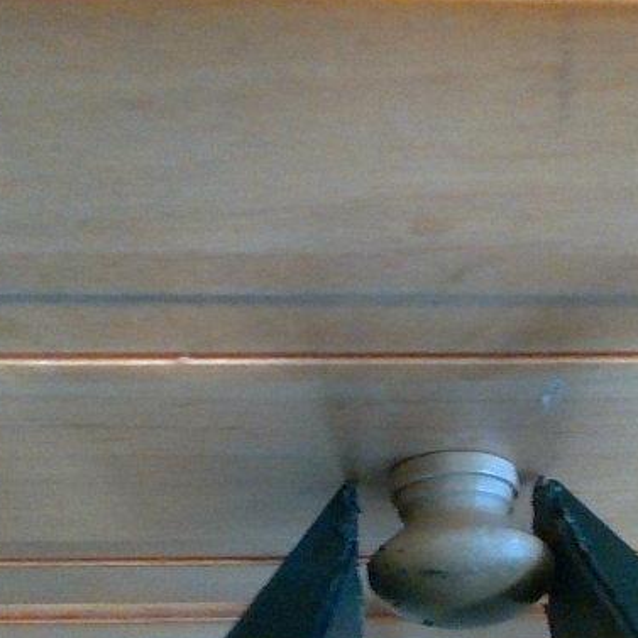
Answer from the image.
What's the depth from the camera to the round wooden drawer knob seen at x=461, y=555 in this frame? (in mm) Approx. 81 millimetres.
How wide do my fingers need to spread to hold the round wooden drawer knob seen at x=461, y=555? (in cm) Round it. Approx. 2 centimetres.
